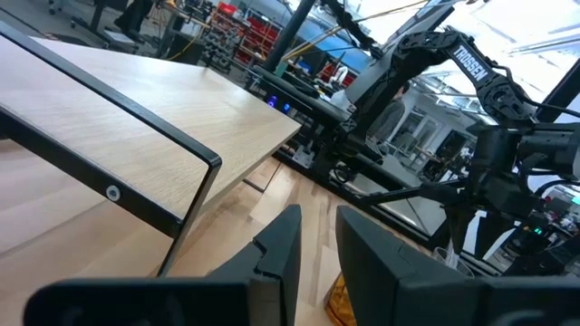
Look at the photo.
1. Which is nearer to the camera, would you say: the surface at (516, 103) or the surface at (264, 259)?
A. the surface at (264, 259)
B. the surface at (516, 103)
A. the surface at (264, 259)
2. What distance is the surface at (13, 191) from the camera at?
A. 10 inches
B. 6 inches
A. 10 inches
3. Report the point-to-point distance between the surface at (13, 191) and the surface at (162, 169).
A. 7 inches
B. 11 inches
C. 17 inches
A. 7 inches
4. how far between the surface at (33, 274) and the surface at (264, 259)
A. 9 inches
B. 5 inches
A. 9 inches
